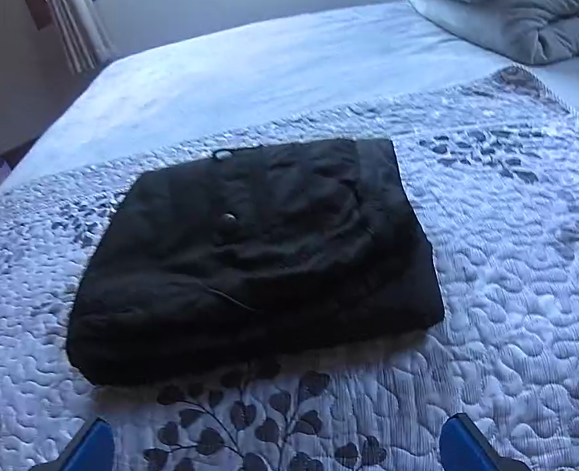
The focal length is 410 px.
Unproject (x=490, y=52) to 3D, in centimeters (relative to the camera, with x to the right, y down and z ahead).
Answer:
(47.8, -45.6, 83.9)

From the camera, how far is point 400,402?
0.28 m

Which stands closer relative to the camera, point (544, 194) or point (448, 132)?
point (544, 194)

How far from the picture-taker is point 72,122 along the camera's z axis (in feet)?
3.60

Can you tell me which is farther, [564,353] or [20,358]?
[20,358]

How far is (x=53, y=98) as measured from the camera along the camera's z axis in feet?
6.80

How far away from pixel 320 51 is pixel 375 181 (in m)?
0.82

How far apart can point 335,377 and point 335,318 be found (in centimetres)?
4.8

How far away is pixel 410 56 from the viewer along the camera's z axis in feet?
2.92

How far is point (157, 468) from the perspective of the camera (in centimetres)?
27.8

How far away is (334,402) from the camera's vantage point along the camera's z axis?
0.29 meters

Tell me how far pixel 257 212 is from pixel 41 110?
2414mm

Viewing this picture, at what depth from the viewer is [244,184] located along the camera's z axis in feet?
1.27

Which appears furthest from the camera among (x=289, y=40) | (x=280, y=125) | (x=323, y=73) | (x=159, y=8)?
(x=159, y=8)

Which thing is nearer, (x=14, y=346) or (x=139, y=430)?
(x=139, y=430)

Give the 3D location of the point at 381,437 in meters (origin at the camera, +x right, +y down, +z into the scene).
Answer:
(0.067, 0.142, 0.264)

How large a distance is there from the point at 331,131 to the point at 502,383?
0.49 meters

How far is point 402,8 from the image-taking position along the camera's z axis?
125.4 cm

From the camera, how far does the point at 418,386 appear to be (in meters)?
0.29

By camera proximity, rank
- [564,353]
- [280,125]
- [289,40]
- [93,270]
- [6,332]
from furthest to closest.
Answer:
[289,40], [280,125], [6,332], [93,270], [564,353]

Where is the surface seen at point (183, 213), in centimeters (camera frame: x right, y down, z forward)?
(-10.1, -2.3, 38.7)

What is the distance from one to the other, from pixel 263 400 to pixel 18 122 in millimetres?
2639

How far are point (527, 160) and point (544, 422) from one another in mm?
358
